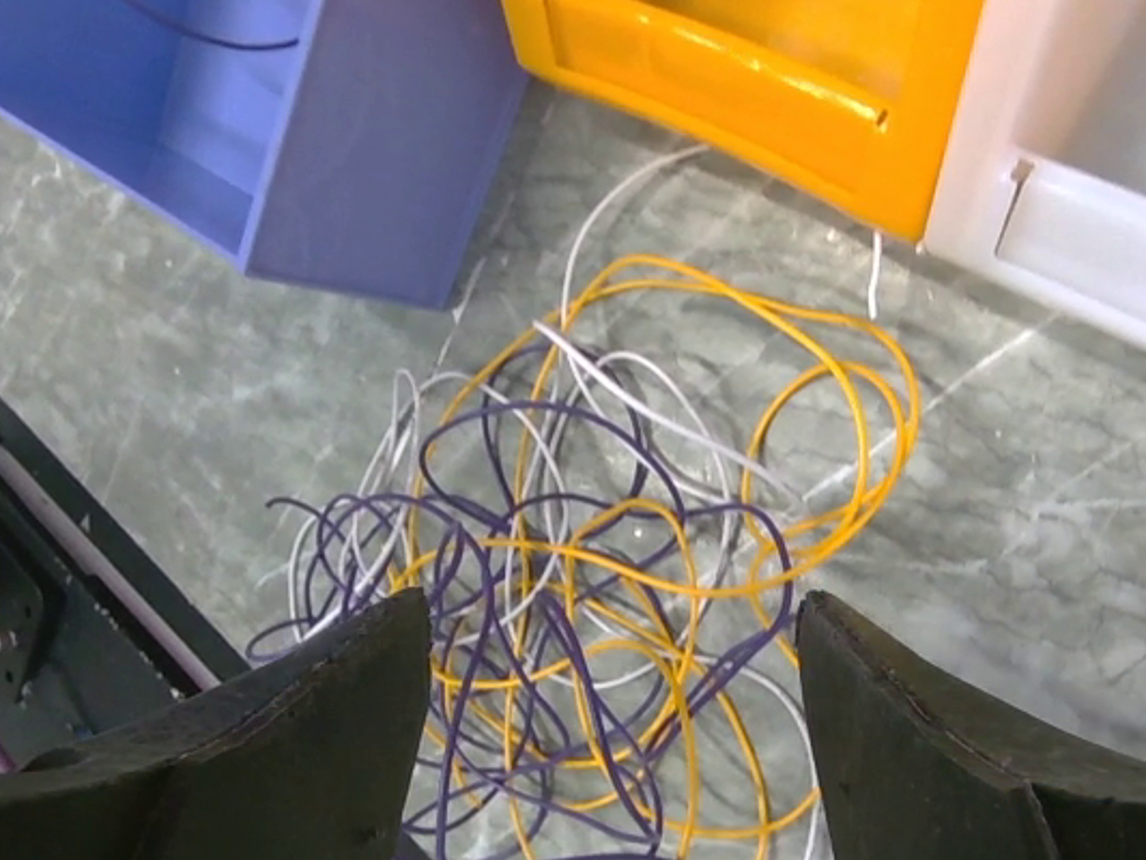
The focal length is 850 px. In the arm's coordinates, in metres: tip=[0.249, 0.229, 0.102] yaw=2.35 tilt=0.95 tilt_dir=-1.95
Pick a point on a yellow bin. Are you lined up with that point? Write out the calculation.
Yellow bin: pixel (833, 91)
Where the gripper would land if lowered vertically: (785, 565)
Offset right in the image ~ 0.026 m
Offset up in the image ~ 0.103 m
Image right, in the arm's axes = (cos(yaw), sin(yaw)) = (cos(2.35), sin(2.35)) = (-0.703, 0.711)
Image up, in the arm's axes = (-sin(yaw), cos(yaw)) = (-0.711, -0.703)
Move = offset right * image right + offset up * image up = 0.026 * (-0.703, 0.711) + 0.103 * (-0.711, -0.703) = (-0.092, -0.054) m
Target = tip + move = (0.249, 0.229) + (-0.092, -0.054) = (0.157, 0.175) m
Length of the move = sqrt((-0.092)**2 + (-0.054)**2) = 0.107 m
Lined up (within 0.02 m)? 0.107 >= 0.02, so no
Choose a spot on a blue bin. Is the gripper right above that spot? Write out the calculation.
Blue bin: pixel (332, 158)
Where the gripper would land if lowered vertically: (785, 565)
Offset right in the image ~ -0.100 m
Offset up in the image ~ 0.106 m
Image right, in the arm's axes = (cos(yaw), sin(yaw)) = (cos(2.35), sin(2.35)) = (-0.703, 0.711)
Image up, in the arm's axes = (-sin(yaw), cos(yaw)) = (-0.711, -0.703)
Move = offset right * image right + offset up * image up = -0.100 * (-0.703, 0.711) + 0.106 * (-0.711, -0.703) = (-0.005, -0.146) m
Target = tip + move = (0.249, 0.229) + (-0.005, -0.146) = (0.244, 0.083) m
Length of the move = sqrt((-0.005)**2 + (-0.146)**2) = 0.146 m
Lined up (within 0.02 m)? 0.146 >= 0.02, so no
